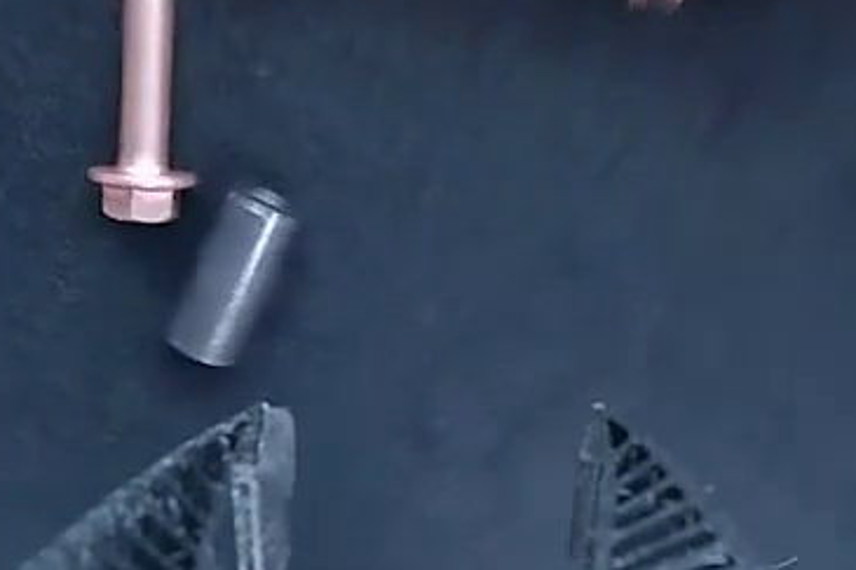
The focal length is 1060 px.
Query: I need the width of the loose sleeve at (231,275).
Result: Approximately 1.7 centimetres
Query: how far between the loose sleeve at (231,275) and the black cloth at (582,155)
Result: Approximately 7.7 centimetres
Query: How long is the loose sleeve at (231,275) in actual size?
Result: Approximately 3.9 centimetres
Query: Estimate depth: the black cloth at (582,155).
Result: Approximately 22.2 centimetres
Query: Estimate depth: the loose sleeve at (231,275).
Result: Approximately 21.8 centimetres
